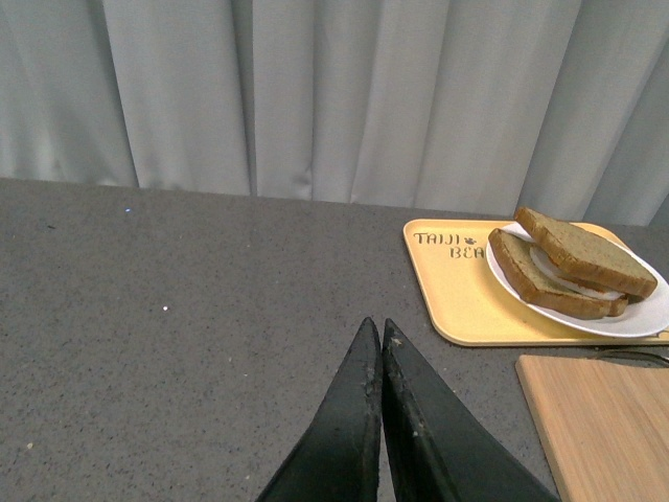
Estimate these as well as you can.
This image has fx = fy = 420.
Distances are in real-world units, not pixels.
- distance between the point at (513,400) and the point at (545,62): 40.6 centimetres
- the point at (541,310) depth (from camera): 42.6 centimetres
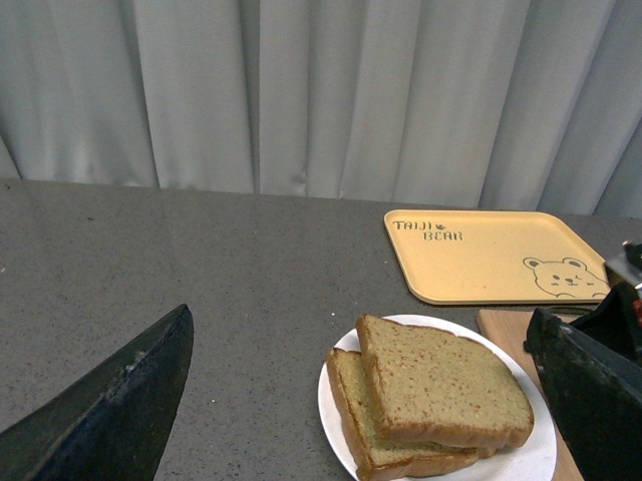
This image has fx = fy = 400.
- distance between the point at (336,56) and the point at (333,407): 49.7 centimetres
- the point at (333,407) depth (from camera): 33.9 centimetres
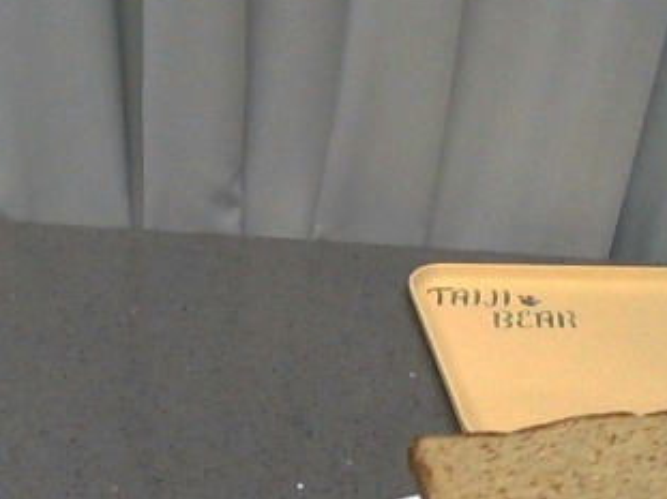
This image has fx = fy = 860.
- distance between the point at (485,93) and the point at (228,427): 33.7 centimetres
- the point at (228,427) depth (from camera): 50.4 centimetres
